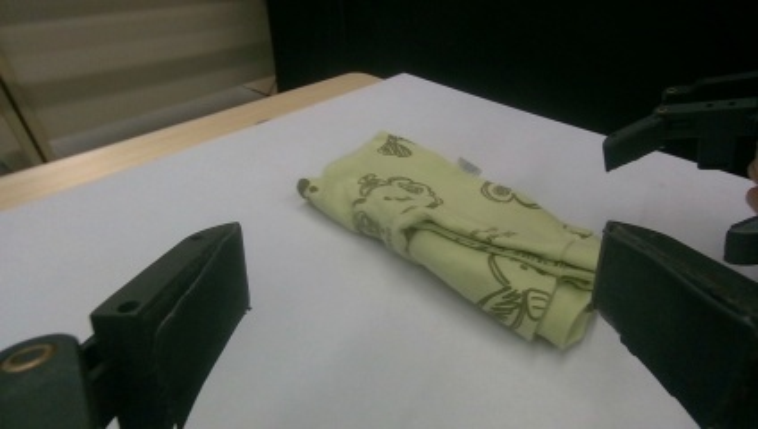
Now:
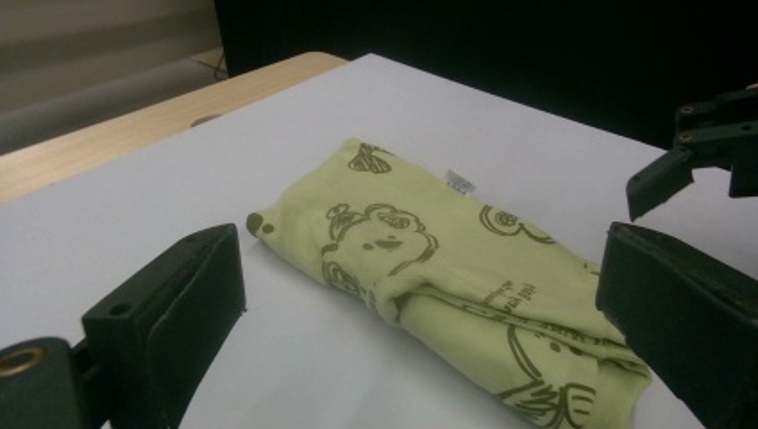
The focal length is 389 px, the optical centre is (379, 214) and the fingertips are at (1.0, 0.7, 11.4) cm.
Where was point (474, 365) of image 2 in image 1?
[461, 280]
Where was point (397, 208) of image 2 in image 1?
[414, 180]
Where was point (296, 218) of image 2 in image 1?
[335, 183]
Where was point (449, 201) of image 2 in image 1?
[457, 177]
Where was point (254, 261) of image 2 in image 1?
[301, 216]
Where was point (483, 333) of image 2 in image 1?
[469, 257]
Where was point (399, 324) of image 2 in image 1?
[408, 253]
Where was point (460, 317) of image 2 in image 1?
[453, 246]
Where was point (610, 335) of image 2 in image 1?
[565, 258]
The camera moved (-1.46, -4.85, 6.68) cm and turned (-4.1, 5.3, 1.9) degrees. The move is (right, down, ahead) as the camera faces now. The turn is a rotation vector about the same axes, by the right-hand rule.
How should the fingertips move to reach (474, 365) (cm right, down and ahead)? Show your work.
Match in image 1: (461, 280)
Lens distortion: small
Without the rotation = (461, 280) rotated by (4.1, -5.3, -1.9) degrees = (425, 249)
Parallax in y = 249 - 365 = -116 px
Pixels from centre = 249 - 214 = 35 px
Depth = (focal length * move down - pixels from centre * move ahead) / parallax = (389 * (-4.85) - 35 * 6.68) / (-116) = (-1886.65 - 233.8) / (-116) = -2120.45 / (-116) = 18.3 cm
Right of the camera = (x - centre x) * depth / focal length = (474 - 379) * 18.3 / 389 = 4.5 cm
Down from the camera = (y - centre y) * depth / focal length = (365 - 214) * 18.3 / 389 = 7.1 cm
From the fingertips = (right, down, depth) - fingertips = (4.5, 7.1, 18.3) - (1.0, 0.7, 11.4) = (3.5, 6.4, 6.9) cm
Would the fingertips close on that exact spot? no
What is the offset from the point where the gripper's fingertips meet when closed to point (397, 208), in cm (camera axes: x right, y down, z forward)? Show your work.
Match in image 1: (414, 180)
Lens distortion: small
Without the rotation = (414, 180) rotated by (4.1, -5.3, -1.9) degrees = (376, 151)
Parallax in y = 151 - 208 = -57 px
Pixels from centre = 151 - 214 = -63 px
Depth = (focal length * move down - pixels from centre * move ahead) / parallax = (389 * (-4.85) - (-63) * 6.68) / (-57) = (-1886.65 - (-420.84)) / (-57) = -1465.81 / (-57) = 25.7 cm
Right of the camera = (x - centre x) * depth / focal length = (397 - 379) * 25.7 / 389 = 1.2 cm
Down from the camera = (y - centre y) * depth / focal length = (208 - 214) * 25.7 / 389 = -0.4 cm
From the fingertips = (right, down, depth) - fingertips = (1.2, -0.4, 25.7) - (1.0, 0.7, 11.4) = (0.2, -1.1, 14.3) cm
Would the fingertips close on that exact spot? no
